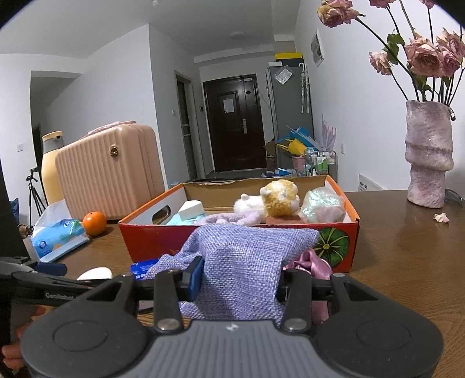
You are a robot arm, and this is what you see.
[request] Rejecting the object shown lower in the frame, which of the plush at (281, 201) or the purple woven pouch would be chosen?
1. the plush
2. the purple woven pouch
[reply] 1. the plush
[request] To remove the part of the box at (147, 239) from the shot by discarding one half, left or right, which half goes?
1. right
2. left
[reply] 2. left
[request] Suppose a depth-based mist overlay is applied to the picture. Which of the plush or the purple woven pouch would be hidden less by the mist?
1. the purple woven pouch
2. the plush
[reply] 1. the purple woven pouch
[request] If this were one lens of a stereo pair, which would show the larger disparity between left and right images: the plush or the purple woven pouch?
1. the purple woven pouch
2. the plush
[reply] 1. the purple woven pouch
